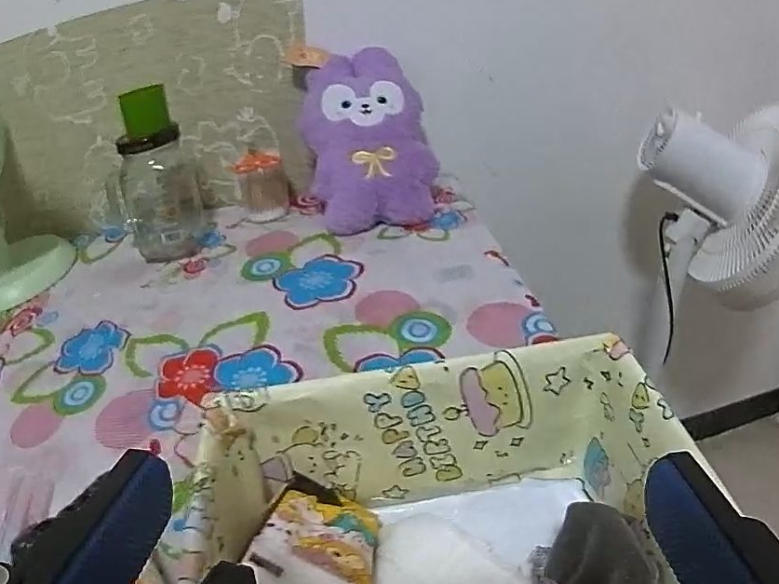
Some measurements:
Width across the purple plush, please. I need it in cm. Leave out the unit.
11.9
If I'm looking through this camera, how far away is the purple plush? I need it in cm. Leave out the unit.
59.3
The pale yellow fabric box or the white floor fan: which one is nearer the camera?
pale yellow fabric box
